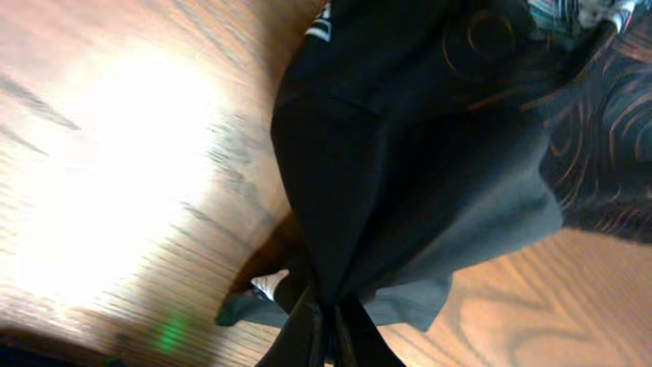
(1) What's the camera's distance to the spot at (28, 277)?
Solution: ~17.6 centimeters
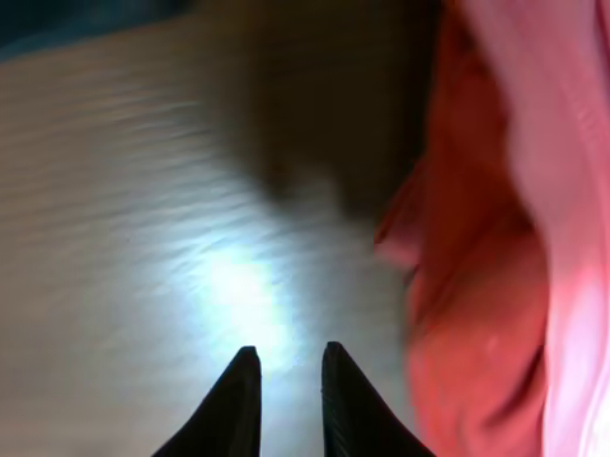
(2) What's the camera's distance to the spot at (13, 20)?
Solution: ~9.8 centimeters
